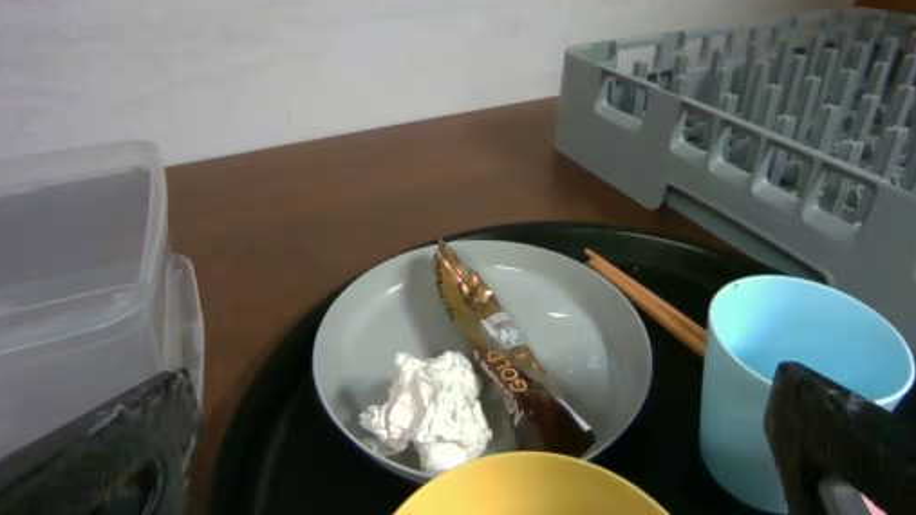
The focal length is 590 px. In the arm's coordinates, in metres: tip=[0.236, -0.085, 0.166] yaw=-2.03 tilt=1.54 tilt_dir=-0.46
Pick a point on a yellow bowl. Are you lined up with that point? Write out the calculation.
Yellow bowl: pixel (515, 481)
Going straight down, the gripper lands: below the image
Gap right in the image: about 0.013 m
Gap up in the image: about 0.084 m
Image right, in the arm's axes = (cos(yaw), sin(yaw)) = (cos(-2.03), sin(-2.03)) = (-0.443, -0.896)
Image up, in the arm's axes = (-sin(yaw), cos(yaw)) = (0.896, -0.443)
Move = gap right * image right + gap up * image up = 0.013 * (-0.443, -0.896) + 0.084 * (0.896, -0.443) = (0.070, -0.049) m
New position = tip + move = (0.236, -0.085) + (0.070, -0.049) = (0.306, -0.134) m
Length of the move = sqrt(0.070^2 + (-0.049)^2) = 0.085 m
Lined up (within 0.02 m)? 0.085 >= 0.02, so no
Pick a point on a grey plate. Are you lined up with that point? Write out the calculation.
Grey plate: pixel (387, 318)
Going straight down, the gripper lands: below the image
Gap right in the image: about -0.060 m
Gap up in the image: about 0.219 m
Image right, in the arm's axes = (cos(yaw), sin(yaw)) = (cos(-2.03), sin(-2.03)) = (-0.443, -0.896)
Image up, in the arm's axes = (-sin(yaw), cos(yaw)) = (0.896, -0.443)
Move = gap right * image right + gap up * image up = -0.060 * (-0.443, -0.896) + 0.219 * (0.896, -0.443) = (0.223, -0.043) m
New position = tip + move = (0.236, -0.085) + (0.223, -0.043) = (0.459, -0.128) m
Length of the move = sqrt(0.223^2 + (-0.043)^2) = 0.227 m
Lined up (within 0.02 m)? 0.227 >= 0.02, so no
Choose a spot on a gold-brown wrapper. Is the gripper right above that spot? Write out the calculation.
Gold-brown wrapper: pixel (551, 430)
Going straight down, the gripper lands: below the image
Gap right in the image: about 0.032 m
Gap up in the image: about 0.116 m
Image right, in the arm's axes = (cos(yaw), sin(yaw)) = (cos(-2.03), sin(-2.03)) = (-0.443, -0.896)
Image up, in the arm's axes = (-sin(yaw), cos(yaw)) = (0.896, -0.443)
Move = gap right * image right + gap up * image up = 0.032 * (-0.443, -0.896) + 0.116 * (0.896, -0.443) = (0.090, -0.080) m
New position = tip + move = (0.236, -0.085) + (0.090, -0.080) = (0.326, -0.165) m
Length of the move = sqrt(0.090^2 + (-0.080)^2) = 0.120 m
Lined up (within 0.02 m)? 0.120 >= 0.02, so no
